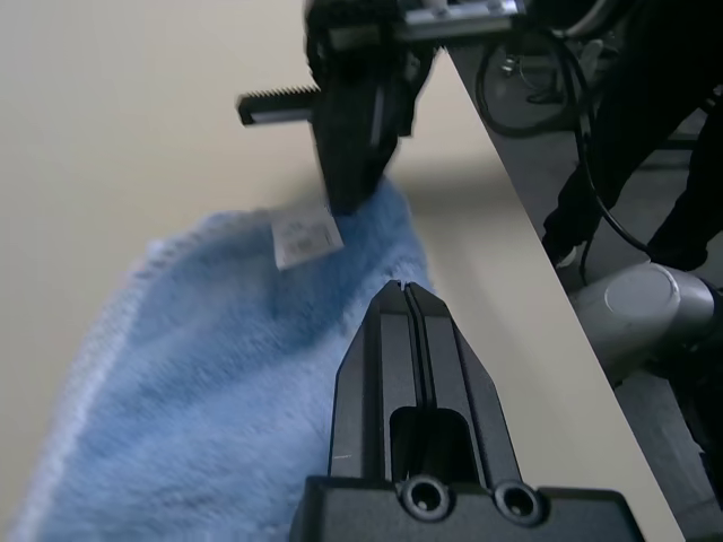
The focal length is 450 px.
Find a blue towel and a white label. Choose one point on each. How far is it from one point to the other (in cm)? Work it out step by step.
Blue towel: at (189, 435), depth ≈ 15.6 cm
White label: at (305, 232), depth ≈ 21.5 cm
Difference in the image plane ≈ 8.4 cm
Depth difference = 21.5 - 15.6 = 5.9 cm
Total distance = sqrt(difference in the image plane^2 + depth difference^2) = sqrt(8.4^2 + 5.9^2) = 10.3 cm
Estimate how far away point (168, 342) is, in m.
0.176
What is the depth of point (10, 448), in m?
0.159
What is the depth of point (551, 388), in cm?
19.9
